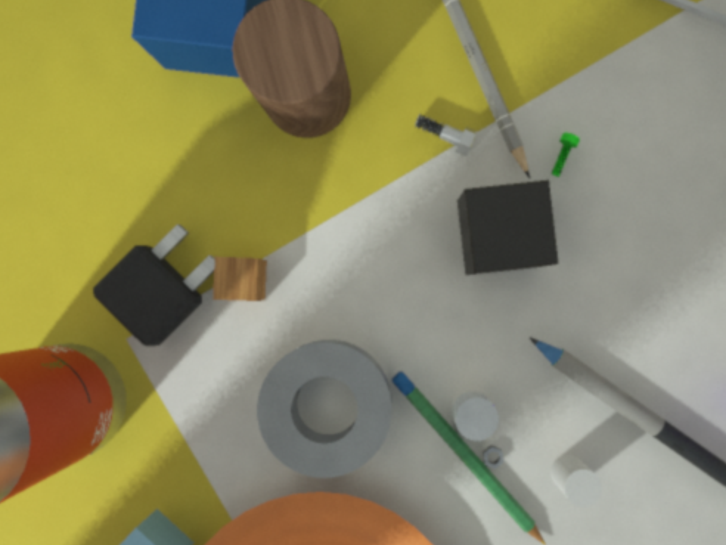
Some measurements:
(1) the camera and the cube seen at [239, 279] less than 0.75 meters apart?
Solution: Yes.
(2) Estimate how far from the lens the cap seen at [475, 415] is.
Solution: 0.30 meters.
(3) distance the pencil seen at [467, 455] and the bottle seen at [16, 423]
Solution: 0.20 meters.
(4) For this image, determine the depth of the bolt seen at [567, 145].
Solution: 0.31 meters.
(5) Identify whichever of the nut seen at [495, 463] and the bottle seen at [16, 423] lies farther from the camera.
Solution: The nut.
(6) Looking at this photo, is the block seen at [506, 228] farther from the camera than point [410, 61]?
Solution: No.
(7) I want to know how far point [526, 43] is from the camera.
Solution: 0.32 meters.
